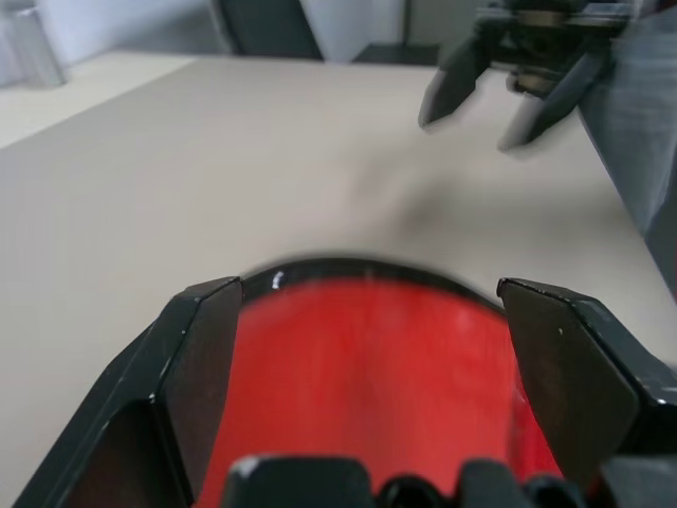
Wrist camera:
the surface at [465, 336] camera range (cm): 21
the surface at [400, 386] depth (cm): 19
which farther the surface at [618, 366] or the surface at [365, 367]: surface at [365, 367]
the surface at [447, 425] or the surface at [352, 367] in front: surface at [447, 425]
camera range to the surface at [424, 285] (cm): 24
the surface at [365, 367] / the surface at [400, 386] distance (cm): 2
